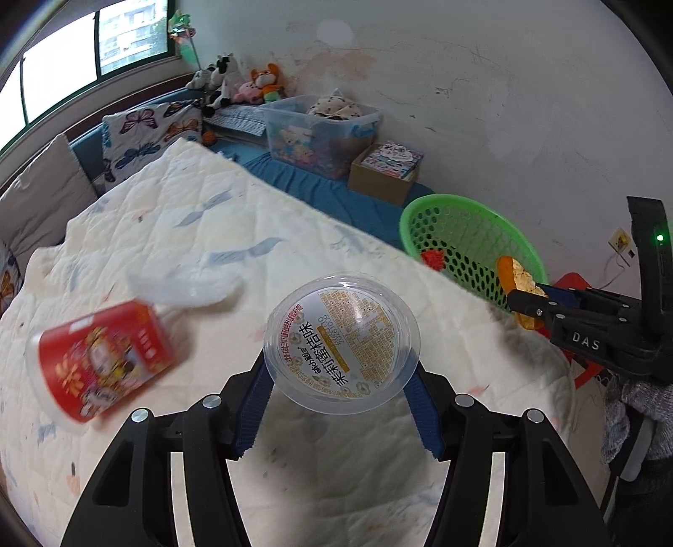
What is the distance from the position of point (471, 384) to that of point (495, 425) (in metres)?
0.139

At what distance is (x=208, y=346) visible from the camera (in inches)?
7.33

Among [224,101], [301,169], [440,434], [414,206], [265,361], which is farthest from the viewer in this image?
[224,101]

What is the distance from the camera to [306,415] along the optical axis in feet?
0.536

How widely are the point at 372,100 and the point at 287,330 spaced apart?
3.565ft

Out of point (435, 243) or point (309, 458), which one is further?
point (435, 243)

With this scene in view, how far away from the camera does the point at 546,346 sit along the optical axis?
0.679 feet

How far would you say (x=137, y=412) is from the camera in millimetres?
61

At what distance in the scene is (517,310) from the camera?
0.172m

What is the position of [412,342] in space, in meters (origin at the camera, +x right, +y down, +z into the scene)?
(0.034, 0.024, 0.107)

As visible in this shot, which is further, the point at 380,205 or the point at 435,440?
the point at 380,205

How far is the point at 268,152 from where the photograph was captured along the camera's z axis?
3.421 ft

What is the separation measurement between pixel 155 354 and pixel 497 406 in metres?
0.265

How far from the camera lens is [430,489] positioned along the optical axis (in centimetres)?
13.1

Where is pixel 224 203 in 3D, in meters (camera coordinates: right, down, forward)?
(-0.141, -0.106, 0.298)

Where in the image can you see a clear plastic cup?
(342, 343)

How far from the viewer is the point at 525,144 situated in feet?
1.983

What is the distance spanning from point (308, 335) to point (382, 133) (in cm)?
107.3
